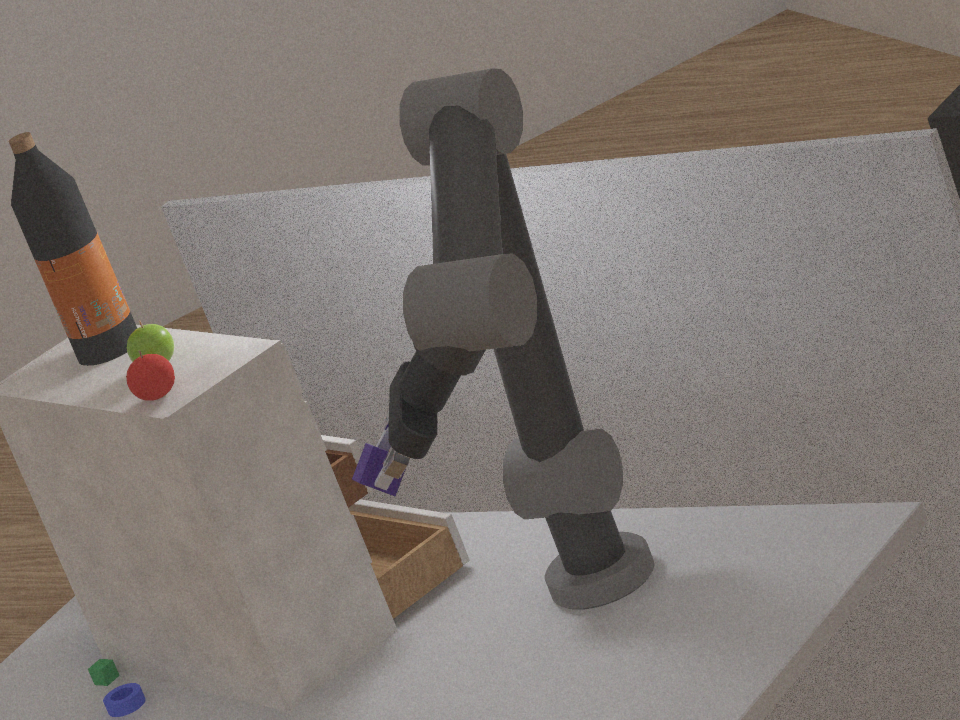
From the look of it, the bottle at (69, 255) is 476 cm from the camera.
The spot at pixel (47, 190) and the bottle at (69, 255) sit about 9 cm from each other.
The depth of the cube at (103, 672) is 497 cm.
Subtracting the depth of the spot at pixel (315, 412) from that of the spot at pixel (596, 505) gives -90 cm.
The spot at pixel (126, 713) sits 488 cm from the camera.
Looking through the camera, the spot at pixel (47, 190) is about 473 cm away.
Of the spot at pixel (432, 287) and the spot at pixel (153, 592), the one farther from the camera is the spot at pixel (153, 592).
